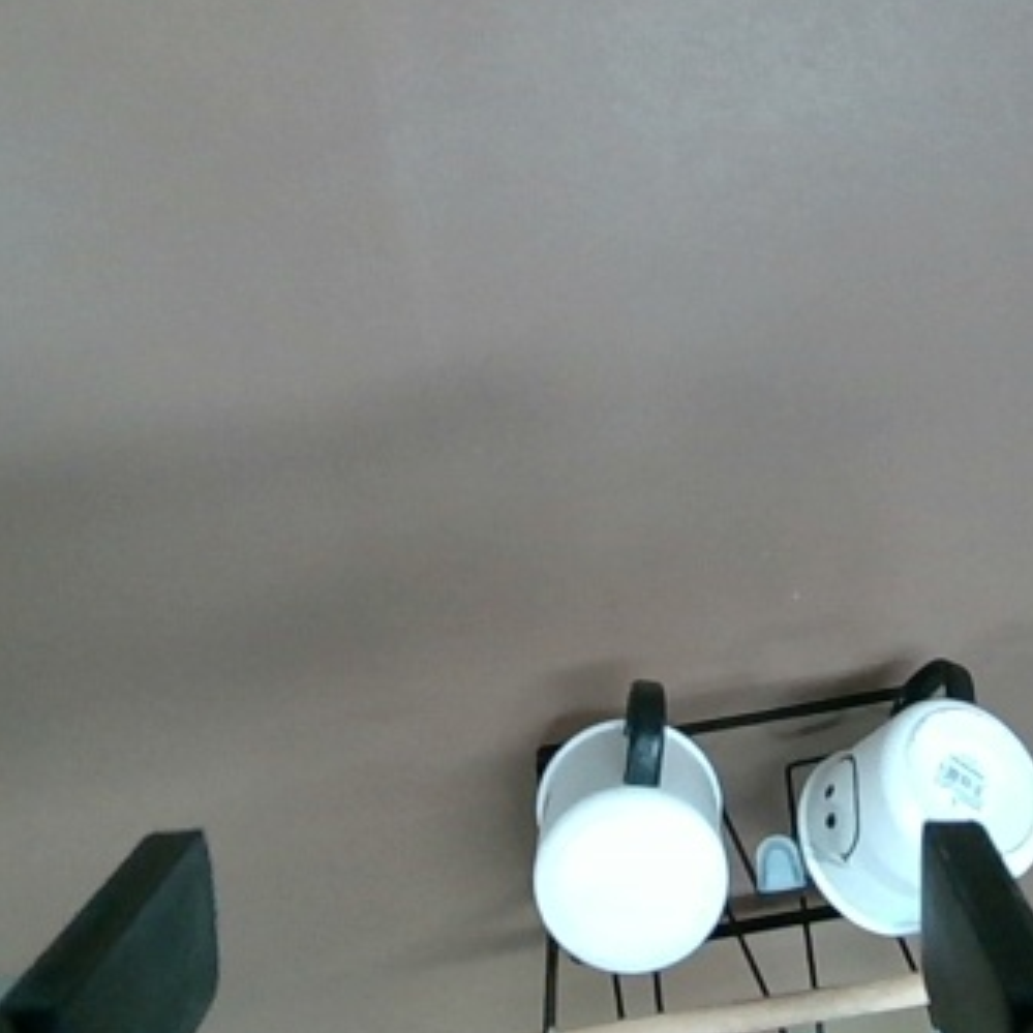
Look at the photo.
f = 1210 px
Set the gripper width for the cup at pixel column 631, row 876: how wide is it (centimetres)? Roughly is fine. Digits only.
8
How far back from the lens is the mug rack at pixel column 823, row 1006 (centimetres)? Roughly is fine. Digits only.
53
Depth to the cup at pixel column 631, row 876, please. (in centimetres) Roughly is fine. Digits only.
53
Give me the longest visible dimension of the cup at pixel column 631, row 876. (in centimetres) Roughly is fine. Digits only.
12
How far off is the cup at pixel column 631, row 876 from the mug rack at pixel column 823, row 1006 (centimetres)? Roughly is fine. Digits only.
10
